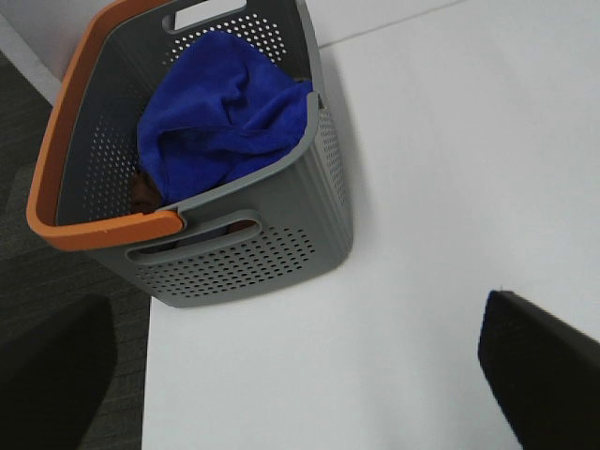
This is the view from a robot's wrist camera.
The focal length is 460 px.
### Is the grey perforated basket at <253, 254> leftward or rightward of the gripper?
I'd say left.

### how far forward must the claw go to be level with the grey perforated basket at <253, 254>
Approximately 0.272 m.

